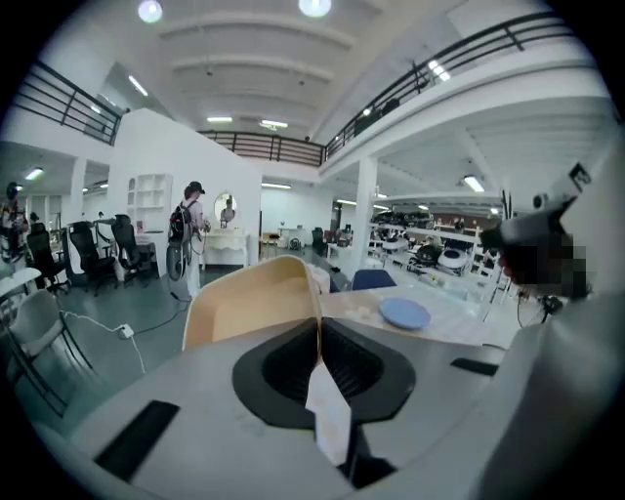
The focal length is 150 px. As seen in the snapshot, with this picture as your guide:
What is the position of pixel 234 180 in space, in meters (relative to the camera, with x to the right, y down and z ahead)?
(-1.553, -1.327, 2.531)

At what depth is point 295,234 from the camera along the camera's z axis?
5.208 metres

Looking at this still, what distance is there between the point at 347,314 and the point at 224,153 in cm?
334.7

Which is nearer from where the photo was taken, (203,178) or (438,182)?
(203,178)

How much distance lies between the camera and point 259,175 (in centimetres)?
269.1

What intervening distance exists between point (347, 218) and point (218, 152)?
4.671m

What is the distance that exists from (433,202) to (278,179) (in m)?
4.400

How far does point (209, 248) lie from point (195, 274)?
1131 millimetres

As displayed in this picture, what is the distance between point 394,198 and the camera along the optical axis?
1899mm

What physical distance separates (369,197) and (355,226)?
575 millimetres

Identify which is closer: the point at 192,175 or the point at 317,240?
the point at 192,175

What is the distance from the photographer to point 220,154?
7.555ft

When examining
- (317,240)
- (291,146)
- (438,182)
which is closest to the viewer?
(438,182)

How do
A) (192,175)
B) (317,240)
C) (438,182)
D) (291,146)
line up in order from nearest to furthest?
(192,175) → (438,182) → (291,146) → (317,240)

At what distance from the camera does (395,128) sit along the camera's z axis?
1.629 m

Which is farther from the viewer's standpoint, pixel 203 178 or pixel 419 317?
pixel 203 178

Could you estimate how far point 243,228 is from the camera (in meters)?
2.748

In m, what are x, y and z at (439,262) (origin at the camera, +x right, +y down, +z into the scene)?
(1.359, 0.157, 1.304)

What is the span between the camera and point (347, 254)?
3325mm

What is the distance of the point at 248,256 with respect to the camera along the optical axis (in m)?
2.854

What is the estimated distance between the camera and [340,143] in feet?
11.720

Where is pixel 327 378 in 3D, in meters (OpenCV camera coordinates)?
(0.036, 0.349, 0.315)

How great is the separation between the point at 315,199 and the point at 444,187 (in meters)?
4.311
